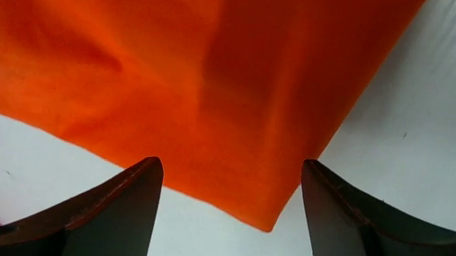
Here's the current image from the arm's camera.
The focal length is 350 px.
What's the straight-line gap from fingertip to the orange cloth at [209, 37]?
That's about 5.3cm.
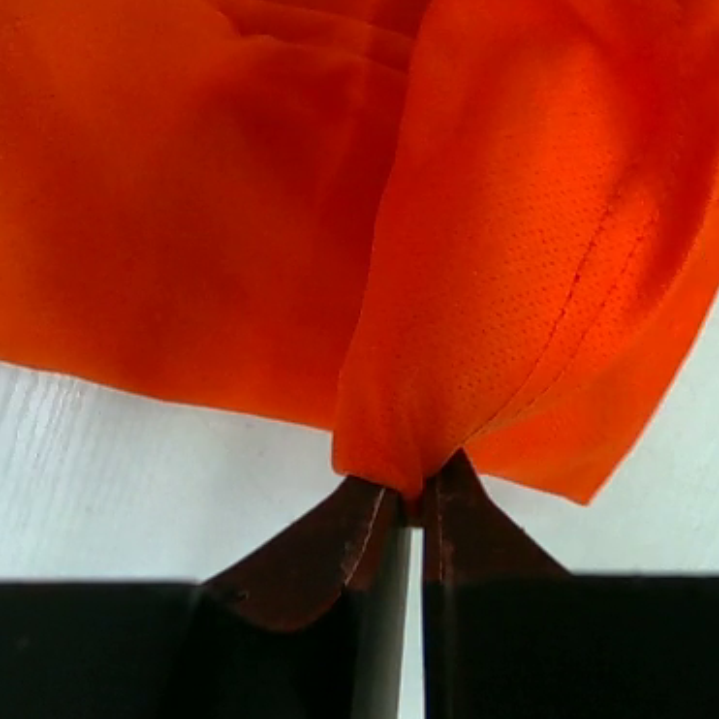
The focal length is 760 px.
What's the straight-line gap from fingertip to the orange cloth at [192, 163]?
That's about 9.8cm.
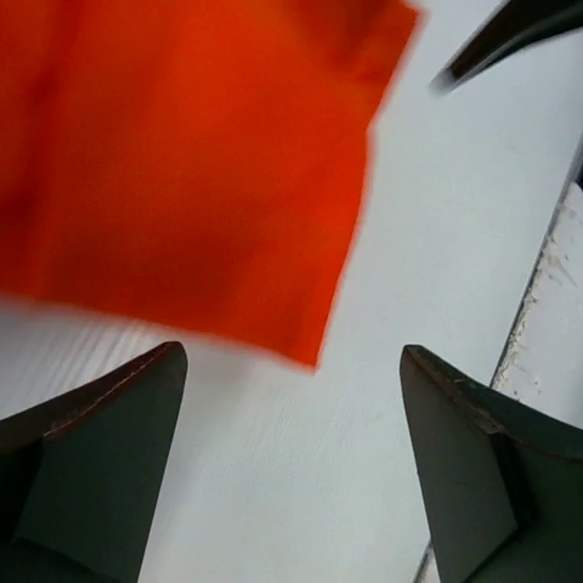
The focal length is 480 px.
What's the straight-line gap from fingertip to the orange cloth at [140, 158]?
That's about 9.1cm.
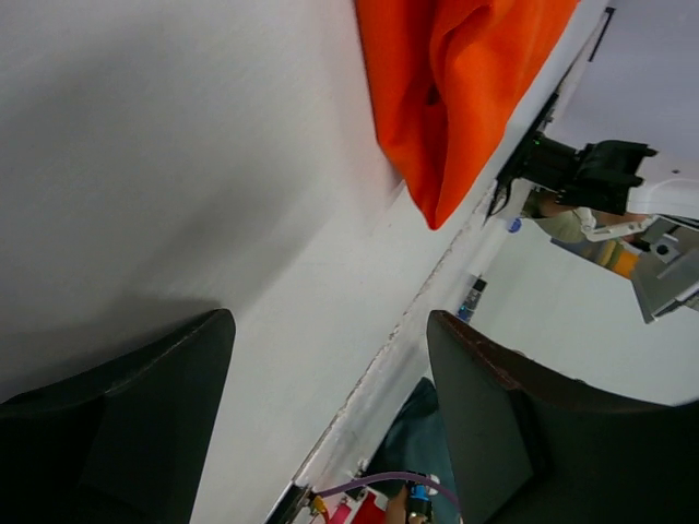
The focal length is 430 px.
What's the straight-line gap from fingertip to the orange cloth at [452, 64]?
That's about 9.4cm.
